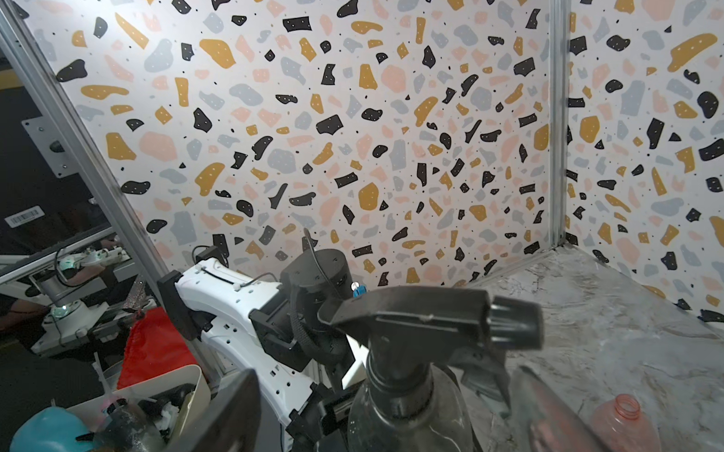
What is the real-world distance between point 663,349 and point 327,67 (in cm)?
84.8

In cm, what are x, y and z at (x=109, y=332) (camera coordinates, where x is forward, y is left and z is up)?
(114.1, 84.1, -32.8)

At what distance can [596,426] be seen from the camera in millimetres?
435

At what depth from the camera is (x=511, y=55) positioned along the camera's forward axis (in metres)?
0.708

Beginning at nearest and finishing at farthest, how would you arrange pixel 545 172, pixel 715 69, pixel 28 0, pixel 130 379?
pixel 715 69, pixel 28 0, pixel 130 379, pixel 545 172

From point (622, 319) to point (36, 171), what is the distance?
4.082 feet

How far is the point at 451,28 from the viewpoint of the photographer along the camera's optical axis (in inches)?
26.29

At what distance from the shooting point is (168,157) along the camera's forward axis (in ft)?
2.112

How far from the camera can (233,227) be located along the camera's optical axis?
2.375ft

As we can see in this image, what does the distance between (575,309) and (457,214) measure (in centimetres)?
34.6

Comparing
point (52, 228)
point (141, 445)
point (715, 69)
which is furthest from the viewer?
point (52, 228)

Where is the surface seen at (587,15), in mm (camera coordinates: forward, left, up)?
(625, -500, 435)

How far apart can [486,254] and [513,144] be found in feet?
1.006

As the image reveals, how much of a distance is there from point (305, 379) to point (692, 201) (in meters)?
0.782

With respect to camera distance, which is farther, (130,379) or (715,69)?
(130,379)

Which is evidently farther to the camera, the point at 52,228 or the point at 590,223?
the point at 590,223

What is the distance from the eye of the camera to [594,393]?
54.3 cm

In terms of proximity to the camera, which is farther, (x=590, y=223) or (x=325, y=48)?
(x=590, y=223)

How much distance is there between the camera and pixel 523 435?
0.088 metres

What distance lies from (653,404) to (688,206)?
1.173ft

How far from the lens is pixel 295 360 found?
14.13 inches

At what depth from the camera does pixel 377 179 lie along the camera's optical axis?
0.763 metres

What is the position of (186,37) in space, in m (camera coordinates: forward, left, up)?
(0.581, 0.321, 0.325)
